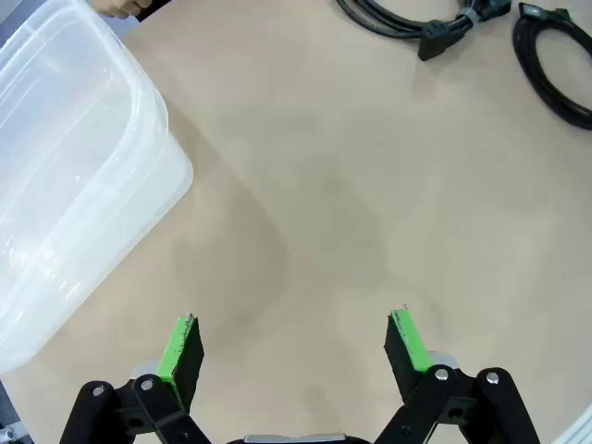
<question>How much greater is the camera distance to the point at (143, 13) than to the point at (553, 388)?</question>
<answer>9.7 cm.</answer>
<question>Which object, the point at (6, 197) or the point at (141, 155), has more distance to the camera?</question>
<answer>The point at (6, 197).</answer>
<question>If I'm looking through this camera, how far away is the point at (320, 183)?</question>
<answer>25.0 cm.</answer>
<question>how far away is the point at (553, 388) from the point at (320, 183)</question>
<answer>27.5 cm.</answer>
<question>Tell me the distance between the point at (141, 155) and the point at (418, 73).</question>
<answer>23.0 cm.</answer>
